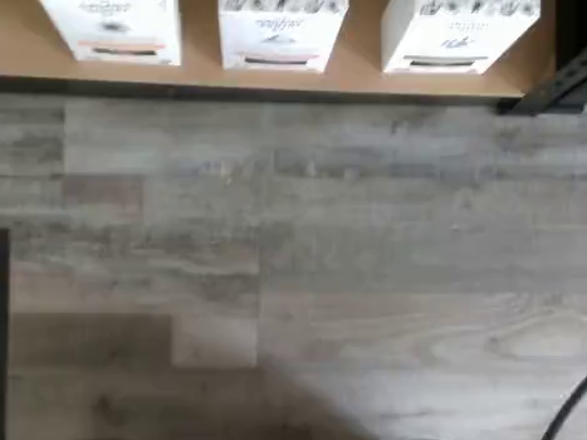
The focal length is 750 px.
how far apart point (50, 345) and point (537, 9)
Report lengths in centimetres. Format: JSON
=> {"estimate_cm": 65.8}
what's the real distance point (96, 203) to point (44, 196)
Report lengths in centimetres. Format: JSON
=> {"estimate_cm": 6.4}
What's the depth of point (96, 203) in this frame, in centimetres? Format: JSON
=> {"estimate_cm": 94.0}
